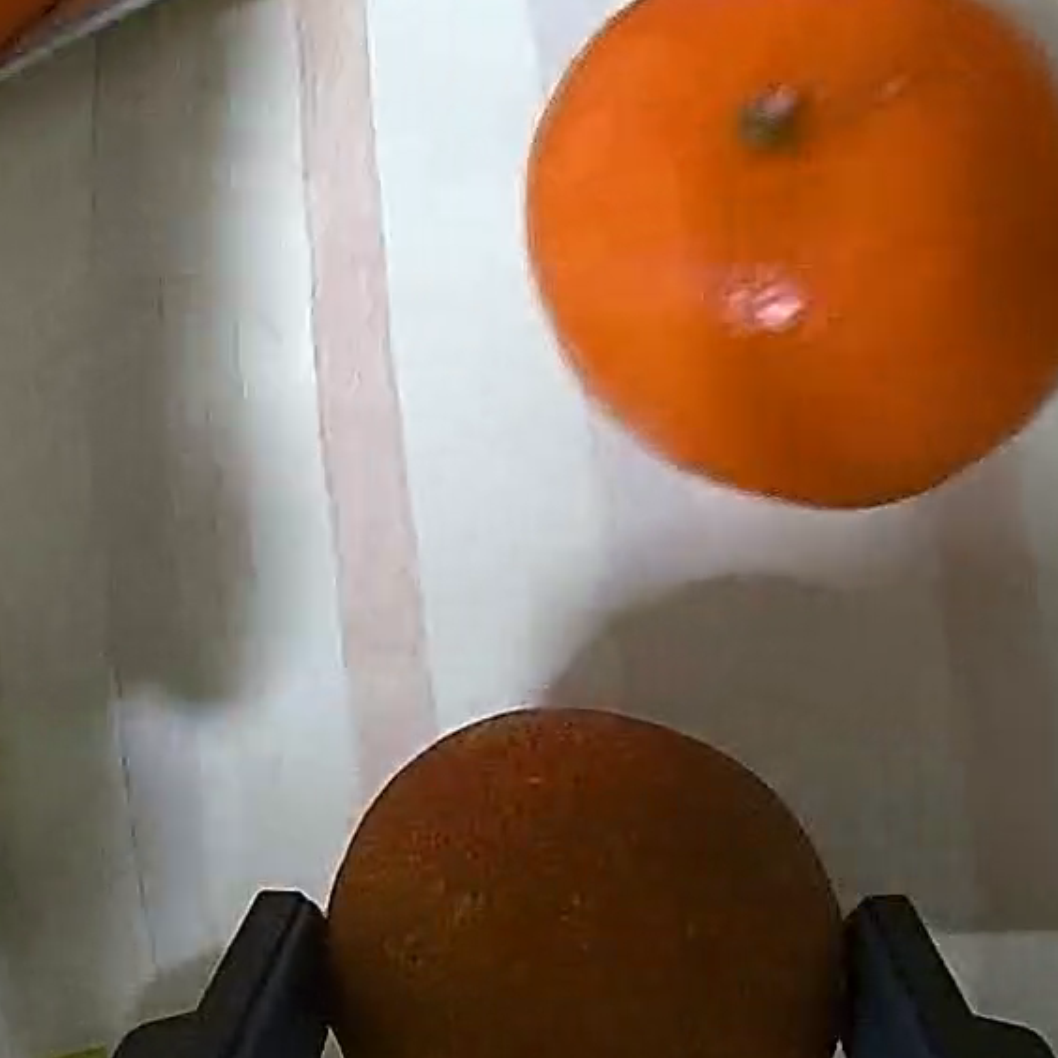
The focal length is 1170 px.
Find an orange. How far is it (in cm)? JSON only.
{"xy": [582, 925], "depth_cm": 9.7}
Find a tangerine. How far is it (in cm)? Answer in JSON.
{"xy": [811, 181], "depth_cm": 9.7}
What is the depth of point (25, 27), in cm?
16.9
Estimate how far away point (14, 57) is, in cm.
16.4
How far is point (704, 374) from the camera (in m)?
0.10
